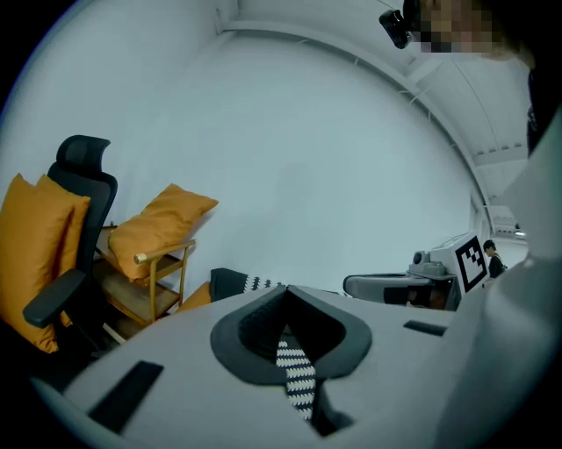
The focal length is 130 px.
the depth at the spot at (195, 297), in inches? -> Estimated at 20.4 in.
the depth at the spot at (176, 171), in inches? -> Estimated at 25.3 in.
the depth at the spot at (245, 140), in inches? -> Estimated at 27.0 in.
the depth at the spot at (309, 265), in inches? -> Estimated at 29.5 in.
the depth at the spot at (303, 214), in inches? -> Estimated at 28.9 in.
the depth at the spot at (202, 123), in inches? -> Estimated at 25.3 in.
